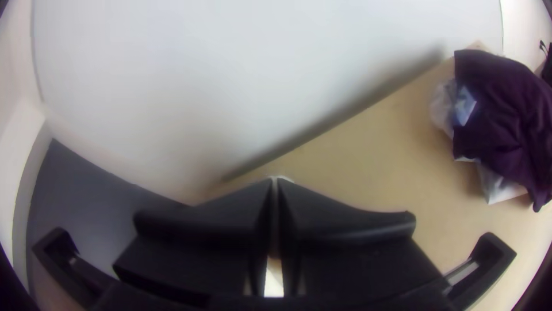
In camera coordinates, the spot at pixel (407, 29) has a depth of 15.4 in.
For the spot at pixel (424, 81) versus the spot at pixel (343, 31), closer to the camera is the spot at pixel (424, 81).
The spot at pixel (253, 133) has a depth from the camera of 29.2 in.
